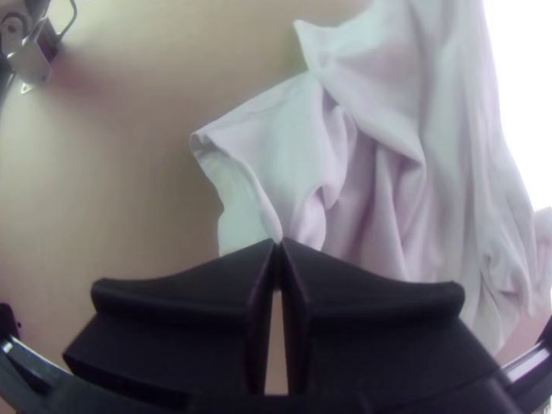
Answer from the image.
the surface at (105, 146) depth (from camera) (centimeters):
21.5
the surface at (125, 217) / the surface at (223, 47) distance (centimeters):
21.7
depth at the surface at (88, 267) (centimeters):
18.6
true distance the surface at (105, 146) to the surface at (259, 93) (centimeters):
16.7
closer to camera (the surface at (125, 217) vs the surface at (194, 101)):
surface at (125, 217)
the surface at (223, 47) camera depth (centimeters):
26.3
